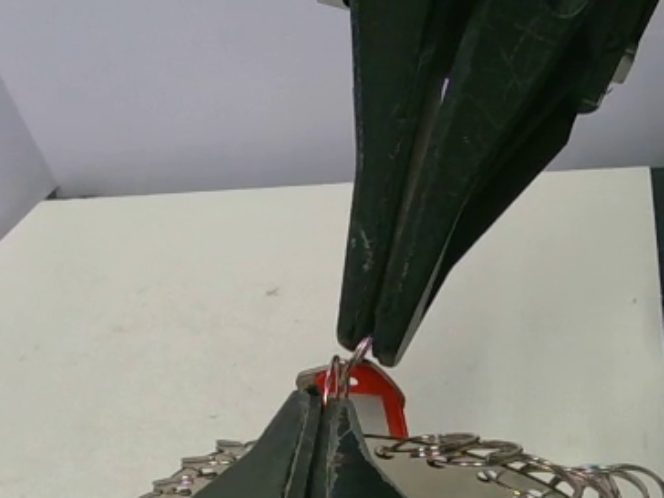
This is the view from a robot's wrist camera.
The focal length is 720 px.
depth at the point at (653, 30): 65.0 centimeters
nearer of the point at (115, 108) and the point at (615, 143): the point at (615, 143)
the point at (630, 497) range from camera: 39.3 centimeters
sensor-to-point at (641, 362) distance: 47.6 centimeters
